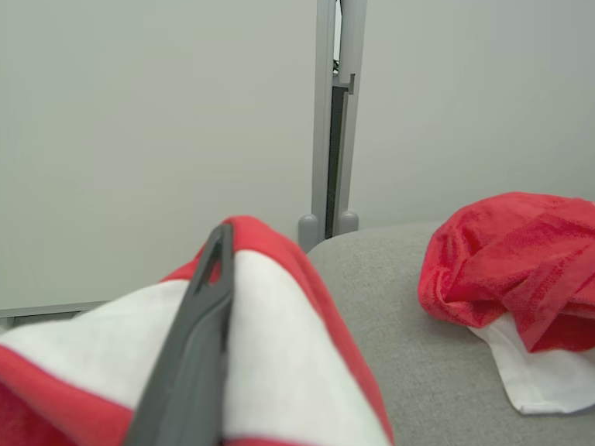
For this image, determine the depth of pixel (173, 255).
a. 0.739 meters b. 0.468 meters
a.
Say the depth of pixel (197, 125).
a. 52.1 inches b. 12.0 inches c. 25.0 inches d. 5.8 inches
c.
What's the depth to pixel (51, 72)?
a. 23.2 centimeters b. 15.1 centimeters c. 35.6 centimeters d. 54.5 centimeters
d.
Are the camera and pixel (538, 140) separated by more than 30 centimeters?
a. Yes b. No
a.
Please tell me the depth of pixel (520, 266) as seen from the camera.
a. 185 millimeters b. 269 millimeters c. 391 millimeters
b.
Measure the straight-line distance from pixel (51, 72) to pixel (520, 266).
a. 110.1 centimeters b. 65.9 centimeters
b.
